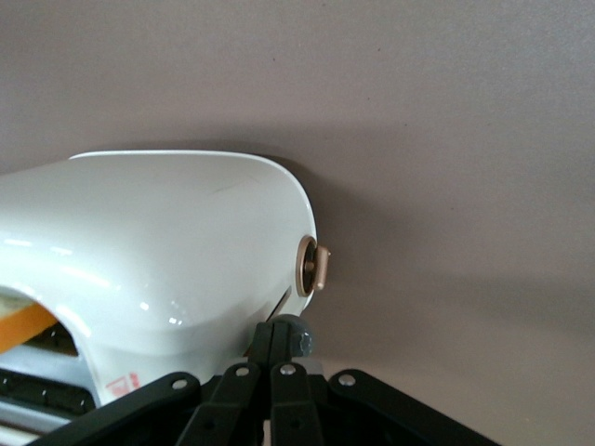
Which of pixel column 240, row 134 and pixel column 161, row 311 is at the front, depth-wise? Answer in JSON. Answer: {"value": "pixel column 161, row 311"}
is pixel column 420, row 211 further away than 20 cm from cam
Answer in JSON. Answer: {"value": true}
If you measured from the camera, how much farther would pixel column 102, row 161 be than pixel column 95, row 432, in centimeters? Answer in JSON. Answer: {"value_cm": 14.6}
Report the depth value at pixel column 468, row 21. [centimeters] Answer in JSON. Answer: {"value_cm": 19.7}
